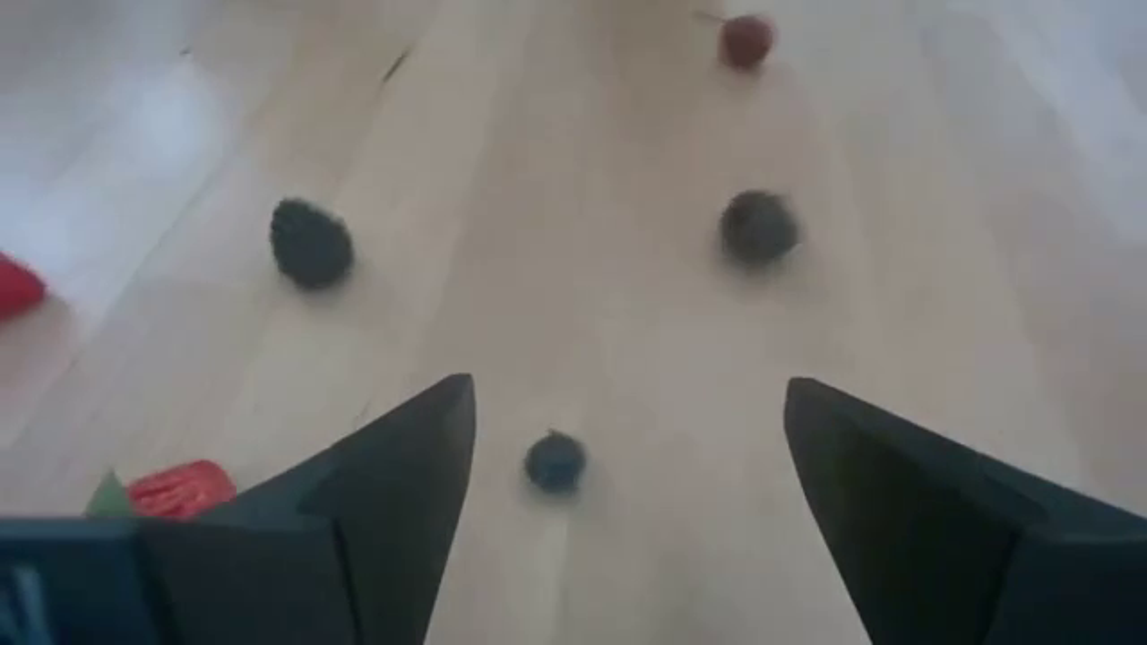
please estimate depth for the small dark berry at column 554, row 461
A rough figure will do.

15 centimeters.

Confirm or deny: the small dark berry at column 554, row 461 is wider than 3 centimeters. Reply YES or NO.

NO.

